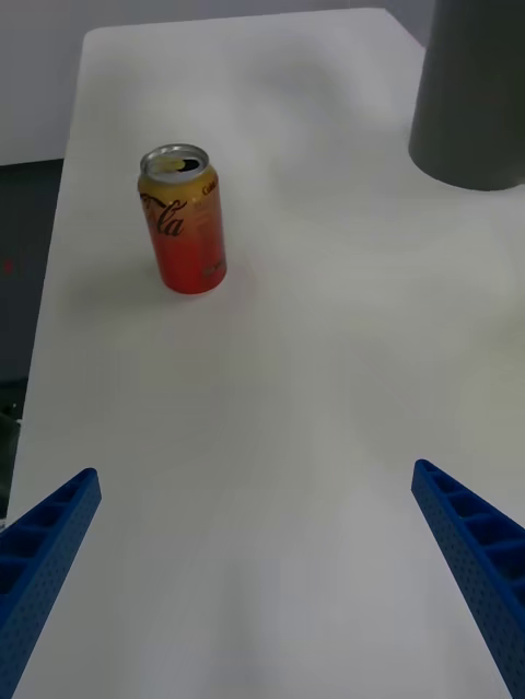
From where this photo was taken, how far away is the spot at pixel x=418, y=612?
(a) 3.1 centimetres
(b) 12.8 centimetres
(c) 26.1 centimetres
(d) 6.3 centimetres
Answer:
(c) 26.1 centimetres
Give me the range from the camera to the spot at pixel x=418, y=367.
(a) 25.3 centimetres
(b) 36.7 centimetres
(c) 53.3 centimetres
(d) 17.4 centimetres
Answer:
(b) 36.7 centimetres
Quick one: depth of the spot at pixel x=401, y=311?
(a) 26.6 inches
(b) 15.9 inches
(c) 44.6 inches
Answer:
(b) 15.9 inches
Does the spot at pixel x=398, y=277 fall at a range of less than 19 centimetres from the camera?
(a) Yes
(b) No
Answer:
(b) No
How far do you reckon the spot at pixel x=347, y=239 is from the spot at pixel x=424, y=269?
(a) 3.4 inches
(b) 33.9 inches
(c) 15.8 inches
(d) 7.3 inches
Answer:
(a) 3.4 inches
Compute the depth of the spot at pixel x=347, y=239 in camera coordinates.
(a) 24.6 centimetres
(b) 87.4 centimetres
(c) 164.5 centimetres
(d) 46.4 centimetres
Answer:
(d) 46.4 centimetres
